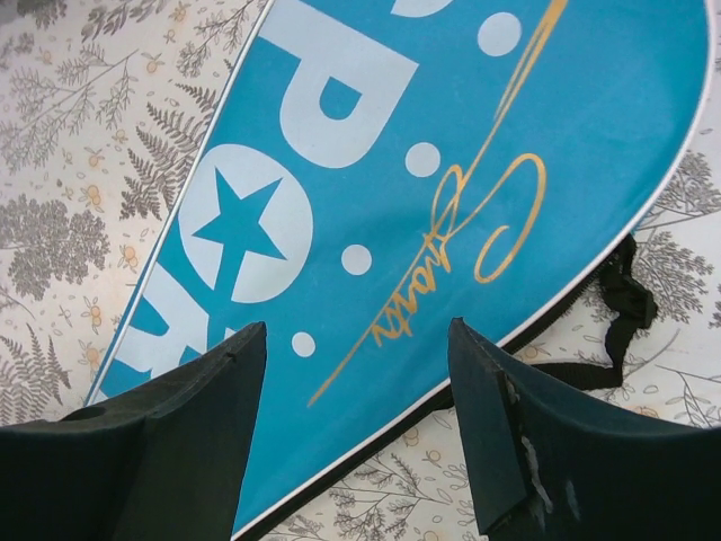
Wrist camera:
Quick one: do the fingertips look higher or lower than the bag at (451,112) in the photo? lower
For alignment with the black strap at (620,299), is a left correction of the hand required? no
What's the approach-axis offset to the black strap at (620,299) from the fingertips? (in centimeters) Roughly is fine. 6 cm
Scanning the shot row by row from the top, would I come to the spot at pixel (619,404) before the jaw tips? no
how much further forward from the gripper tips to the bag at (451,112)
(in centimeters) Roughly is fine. 14 cm
